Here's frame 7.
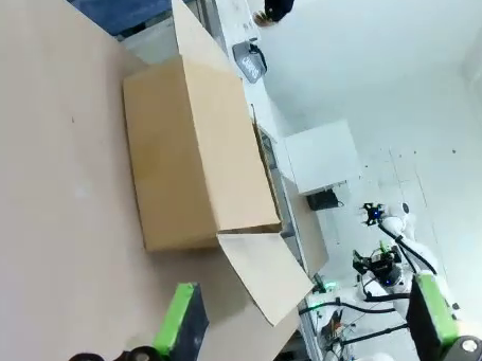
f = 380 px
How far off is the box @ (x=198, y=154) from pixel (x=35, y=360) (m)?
Roughly 0.30 m in a straight line.

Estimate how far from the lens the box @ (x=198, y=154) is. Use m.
Roughly 0.47 m from the viewpoint.

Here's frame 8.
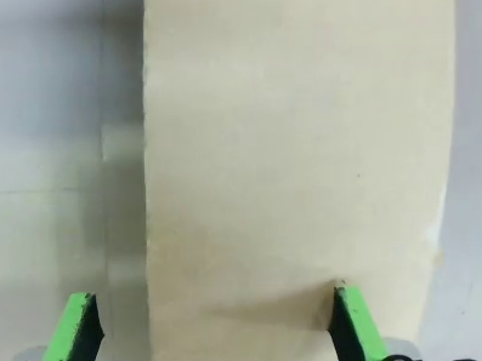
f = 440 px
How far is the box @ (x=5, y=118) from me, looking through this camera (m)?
Roughly 0.19 m from the viewpoint.

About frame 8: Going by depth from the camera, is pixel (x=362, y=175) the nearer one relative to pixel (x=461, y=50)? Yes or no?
Yes.

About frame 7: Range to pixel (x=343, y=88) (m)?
Estimated at 3.07 m.

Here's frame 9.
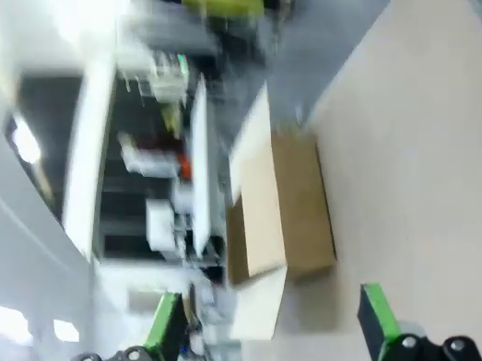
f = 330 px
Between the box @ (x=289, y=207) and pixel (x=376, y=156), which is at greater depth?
It's the box @ (x=289, y=207).

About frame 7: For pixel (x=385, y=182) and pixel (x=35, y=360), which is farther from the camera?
The farther one is pixel (x=385, y=182).

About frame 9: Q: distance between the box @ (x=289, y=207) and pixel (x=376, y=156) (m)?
Estimated: 0.19 m.

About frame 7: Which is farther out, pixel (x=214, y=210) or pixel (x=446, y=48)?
Probably pixel (x=446, y=48).

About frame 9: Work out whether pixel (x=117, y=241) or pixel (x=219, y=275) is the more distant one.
Pixel (x=117, y=241) is further away.

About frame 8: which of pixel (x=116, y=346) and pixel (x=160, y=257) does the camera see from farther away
That's pixel (x=116, y=346).

